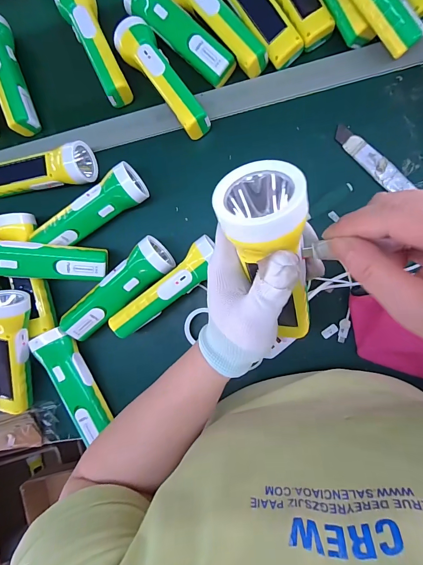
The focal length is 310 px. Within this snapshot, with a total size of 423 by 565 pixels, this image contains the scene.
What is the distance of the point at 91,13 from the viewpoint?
16.54 inches

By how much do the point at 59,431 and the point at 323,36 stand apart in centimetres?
63.7

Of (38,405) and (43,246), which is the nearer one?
(43,246)

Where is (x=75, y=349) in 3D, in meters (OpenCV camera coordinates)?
(-0.183, 0.090, 0.429)

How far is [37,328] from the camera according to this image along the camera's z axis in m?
0.428

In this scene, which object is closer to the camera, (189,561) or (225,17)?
(189,561)

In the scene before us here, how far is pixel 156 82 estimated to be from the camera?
1.296 feet

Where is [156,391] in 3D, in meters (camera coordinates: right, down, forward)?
(-0.051, 0.103, 0.301)

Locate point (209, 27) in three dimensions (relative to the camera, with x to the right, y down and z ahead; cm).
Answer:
(-0.2, -32.3, 39.2)

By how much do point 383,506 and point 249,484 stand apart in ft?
0.276

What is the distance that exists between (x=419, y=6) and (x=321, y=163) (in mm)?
210

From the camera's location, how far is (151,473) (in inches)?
10.94

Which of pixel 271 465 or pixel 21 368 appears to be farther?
pixel 21 368

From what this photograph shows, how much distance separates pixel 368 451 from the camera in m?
0.226

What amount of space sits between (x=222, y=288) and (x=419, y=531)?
180mm

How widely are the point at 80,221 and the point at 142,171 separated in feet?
0.352

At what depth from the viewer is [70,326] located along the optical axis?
41.0cm

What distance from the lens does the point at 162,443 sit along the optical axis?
0.922 ft

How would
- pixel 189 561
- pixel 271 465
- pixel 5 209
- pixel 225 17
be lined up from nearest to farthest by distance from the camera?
pixel 189 561 → pixel 271 465 → pixel 225 17 → pixel 5 209

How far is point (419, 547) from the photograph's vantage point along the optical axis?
0.166m

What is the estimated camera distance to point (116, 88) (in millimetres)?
416

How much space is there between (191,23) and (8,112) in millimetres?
281

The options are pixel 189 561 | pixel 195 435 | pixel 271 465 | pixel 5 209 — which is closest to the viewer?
pixel 189 561
